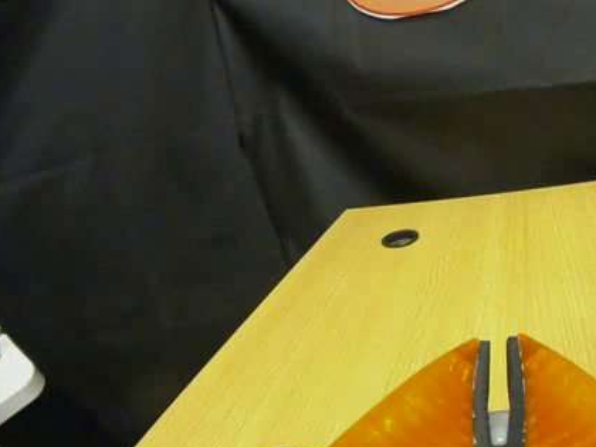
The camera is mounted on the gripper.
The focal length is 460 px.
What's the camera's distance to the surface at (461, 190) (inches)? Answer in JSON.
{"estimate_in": 27.3}
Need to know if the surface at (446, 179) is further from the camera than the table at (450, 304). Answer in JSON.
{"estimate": true}
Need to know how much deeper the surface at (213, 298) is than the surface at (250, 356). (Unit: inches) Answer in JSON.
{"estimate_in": 14.9}
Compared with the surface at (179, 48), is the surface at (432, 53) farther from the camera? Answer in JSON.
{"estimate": false}
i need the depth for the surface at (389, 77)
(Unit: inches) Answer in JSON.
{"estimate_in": 25.9}
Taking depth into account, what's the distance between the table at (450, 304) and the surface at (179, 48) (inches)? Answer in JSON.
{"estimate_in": 25.0}
